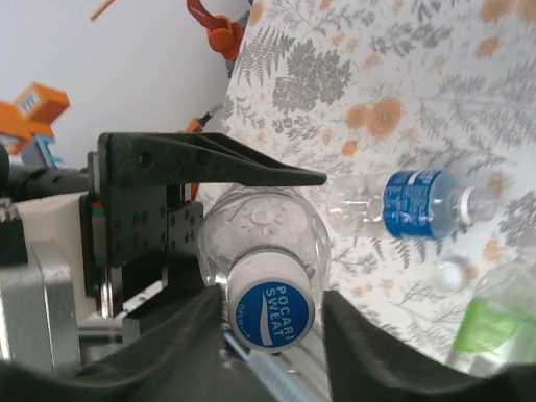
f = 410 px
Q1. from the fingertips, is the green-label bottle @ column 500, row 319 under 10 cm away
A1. Nope.

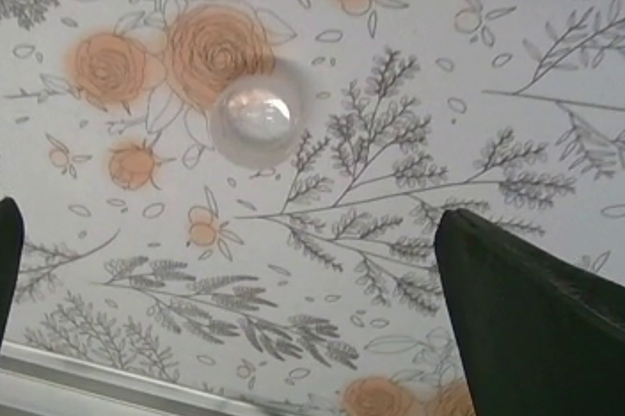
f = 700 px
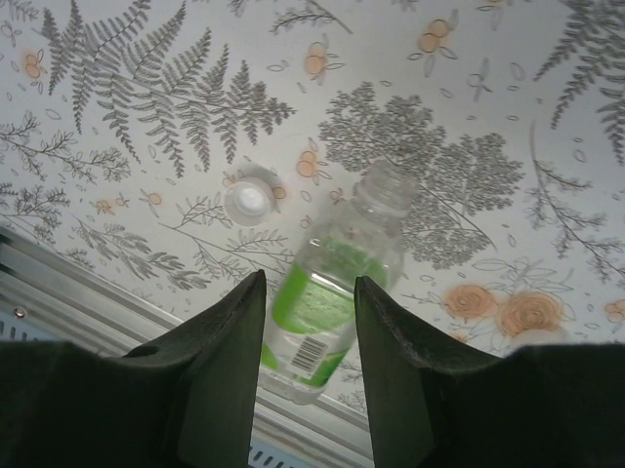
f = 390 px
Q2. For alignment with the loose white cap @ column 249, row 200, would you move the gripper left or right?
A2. Left.

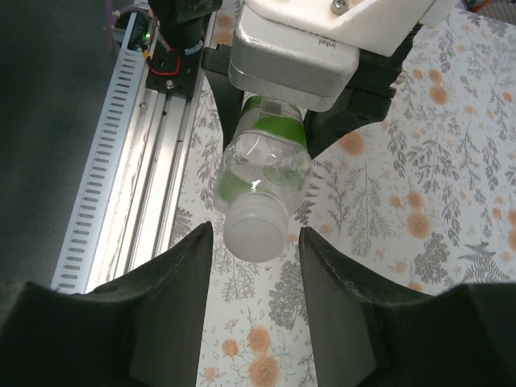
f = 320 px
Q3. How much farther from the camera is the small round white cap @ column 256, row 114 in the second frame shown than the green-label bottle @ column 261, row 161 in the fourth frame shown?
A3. 7.3 cm.

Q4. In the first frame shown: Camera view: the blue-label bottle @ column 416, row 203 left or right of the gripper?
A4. Right.

